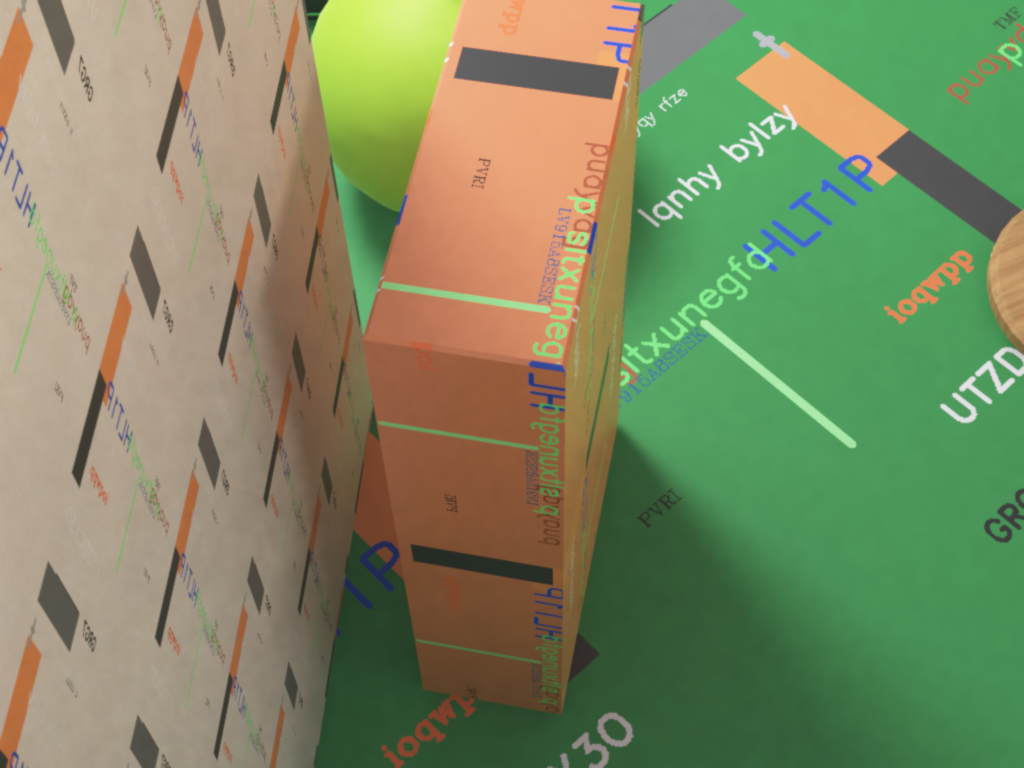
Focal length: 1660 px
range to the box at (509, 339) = 290 mm
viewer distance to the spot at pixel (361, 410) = 456 mm
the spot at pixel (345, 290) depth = 417 mm
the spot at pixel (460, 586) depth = 371 mm
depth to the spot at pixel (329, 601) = 425 mm
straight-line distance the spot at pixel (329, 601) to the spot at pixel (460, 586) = 65 mm
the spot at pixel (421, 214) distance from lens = 305 mm
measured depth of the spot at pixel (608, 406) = 418 mm
